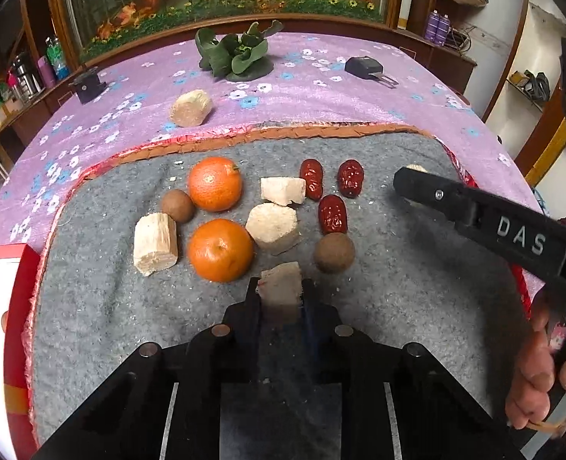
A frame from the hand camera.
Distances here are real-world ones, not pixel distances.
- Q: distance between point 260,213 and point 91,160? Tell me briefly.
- About 0.231 m apart.
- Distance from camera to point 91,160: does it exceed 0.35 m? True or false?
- False
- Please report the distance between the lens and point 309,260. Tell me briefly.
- 0.142 m or so.
